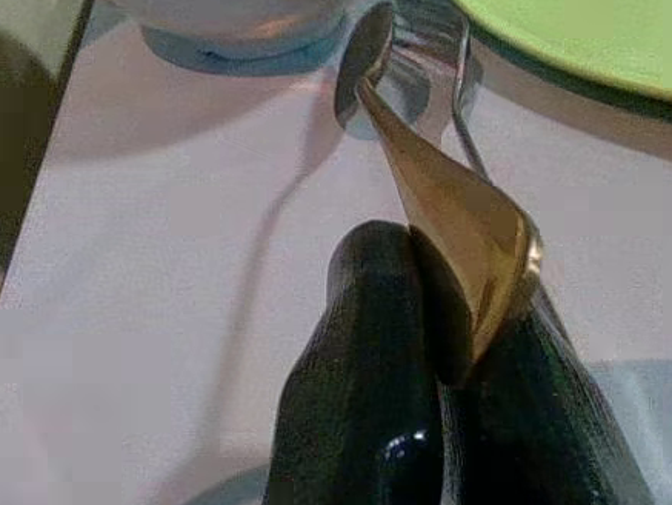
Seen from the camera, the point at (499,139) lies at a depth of 163 mm.
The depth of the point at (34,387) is 128 mm.
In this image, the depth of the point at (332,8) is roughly 205 mm.
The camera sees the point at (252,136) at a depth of 178 mm.
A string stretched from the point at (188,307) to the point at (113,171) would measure 61 mm.
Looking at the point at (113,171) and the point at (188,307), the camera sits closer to the point at (188,307).
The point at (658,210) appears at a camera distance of 137 mm.
